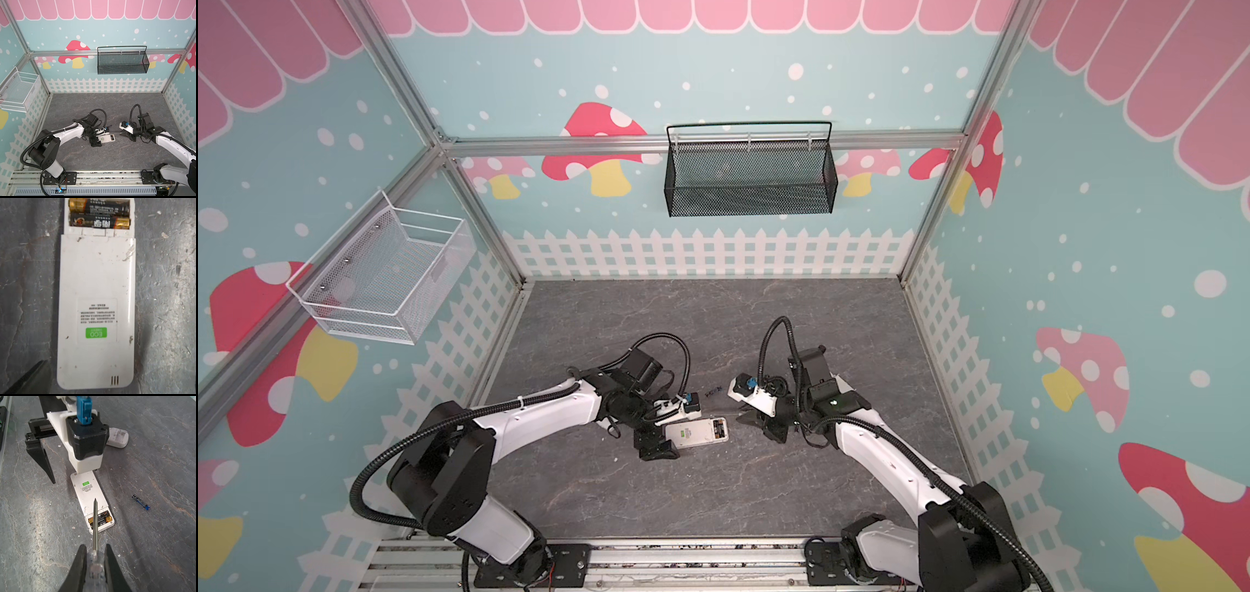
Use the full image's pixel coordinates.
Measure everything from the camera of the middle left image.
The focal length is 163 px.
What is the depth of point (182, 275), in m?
0.14
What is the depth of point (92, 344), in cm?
11.6
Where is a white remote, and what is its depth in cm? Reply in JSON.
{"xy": [95, 293], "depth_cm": 11.7}
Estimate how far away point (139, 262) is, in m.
0.14
